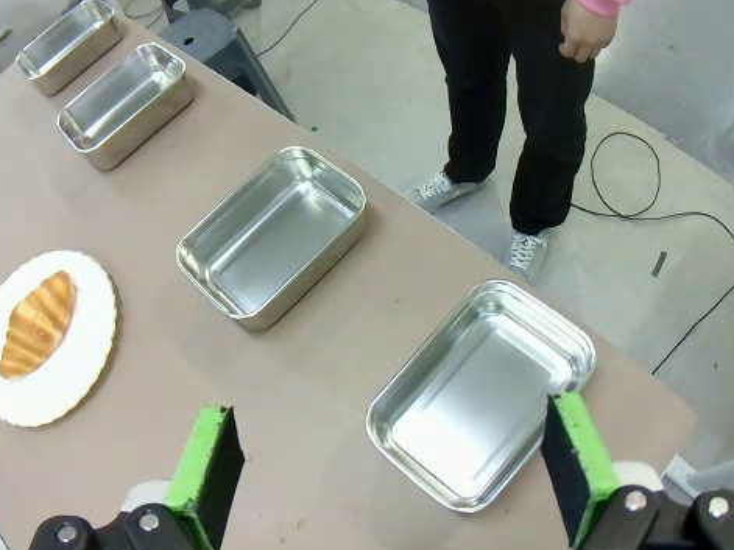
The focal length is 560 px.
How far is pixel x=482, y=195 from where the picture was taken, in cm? 166.6 cm.
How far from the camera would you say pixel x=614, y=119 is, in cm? 170.6 cm.
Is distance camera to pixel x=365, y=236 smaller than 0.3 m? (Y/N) N.
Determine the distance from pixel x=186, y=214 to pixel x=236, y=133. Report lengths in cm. 12.8 cm.
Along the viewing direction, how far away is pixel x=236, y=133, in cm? 69.6 cm.
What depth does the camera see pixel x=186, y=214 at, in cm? 65.1 cm.
